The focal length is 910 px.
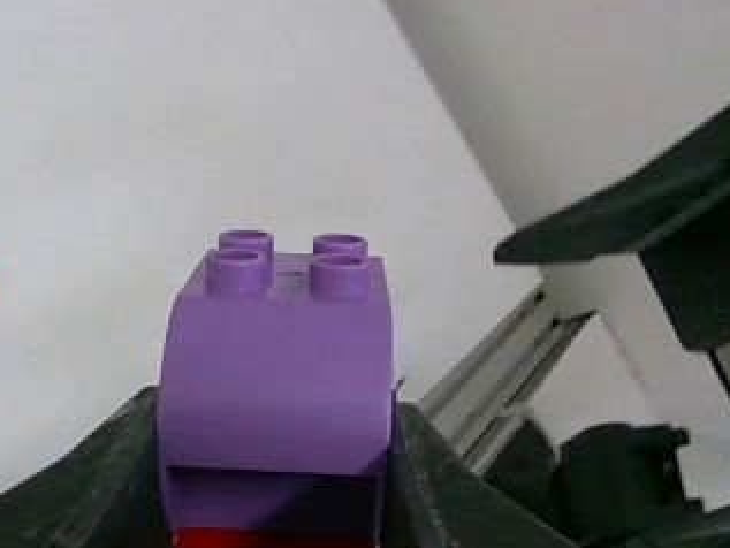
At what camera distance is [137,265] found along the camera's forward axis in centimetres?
52.7

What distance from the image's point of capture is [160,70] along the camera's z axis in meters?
0.605

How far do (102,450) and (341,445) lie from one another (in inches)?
1.26

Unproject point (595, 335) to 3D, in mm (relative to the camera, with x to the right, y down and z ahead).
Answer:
(220, 59, 881)

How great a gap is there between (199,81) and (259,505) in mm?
535

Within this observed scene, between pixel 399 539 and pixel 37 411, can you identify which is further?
pixel 37 411

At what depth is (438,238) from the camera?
76.8cm

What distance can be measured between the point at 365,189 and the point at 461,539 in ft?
2.096

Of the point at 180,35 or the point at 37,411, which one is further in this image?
the point at 180,35

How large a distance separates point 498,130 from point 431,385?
1.021ft

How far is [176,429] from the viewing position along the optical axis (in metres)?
0.123

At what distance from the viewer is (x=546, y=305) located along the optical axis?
887 mm

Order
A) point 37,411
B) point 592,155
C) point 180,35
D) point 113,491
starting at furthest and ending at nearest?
1. point 592,155
2. point 180,35
3. point 37,411
4. point 113,491

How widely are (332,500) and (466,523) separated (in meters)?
0.043

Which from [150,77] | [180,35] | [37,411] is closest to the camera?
[37,411]

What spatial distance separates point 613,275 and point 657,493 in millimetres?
348

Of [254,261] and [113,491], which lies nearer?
[113,491]

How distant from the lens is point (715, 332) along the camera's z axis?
0.300 meters

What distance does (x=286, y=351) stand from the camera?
127 mm

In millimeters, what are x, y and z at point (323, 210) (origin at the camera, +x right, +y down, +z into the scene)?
(-31, -46, 670)

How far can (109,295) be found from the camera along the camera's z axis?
1.660 feet

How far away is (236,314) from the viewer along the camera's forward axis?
5.12 inches

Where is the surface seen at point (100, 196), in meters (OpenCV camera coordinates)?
(-0.156, -0.045, 0.527)
